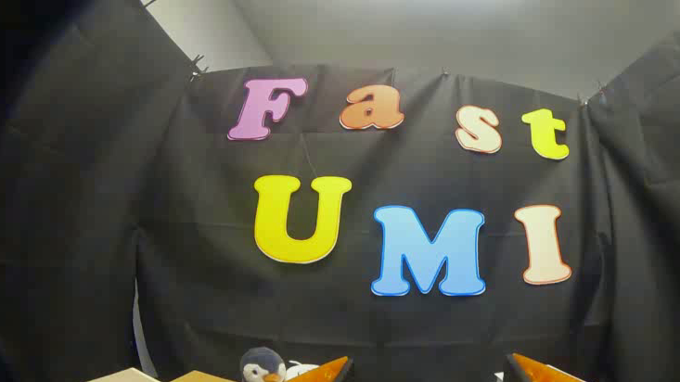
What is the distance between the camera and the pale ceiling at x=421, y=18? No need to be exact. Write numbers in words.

Two thousand fourteen millimetres.

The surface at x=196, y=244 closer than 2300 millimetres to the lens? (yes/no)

Yes.

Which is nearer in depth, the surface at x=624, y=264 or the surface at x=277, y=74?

The surface at x=624, y=264.

